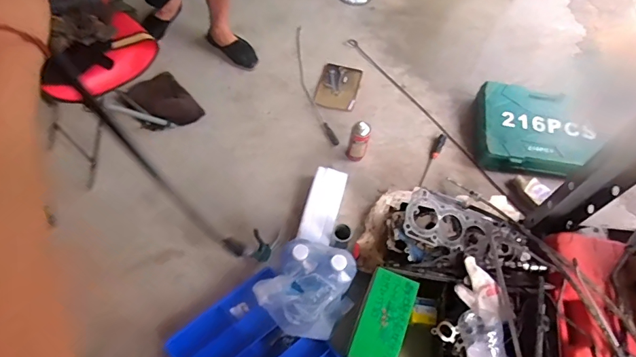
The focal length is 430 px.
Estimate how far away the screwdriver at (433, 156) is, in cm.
151.7
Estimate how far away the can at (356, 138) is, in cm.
143.0
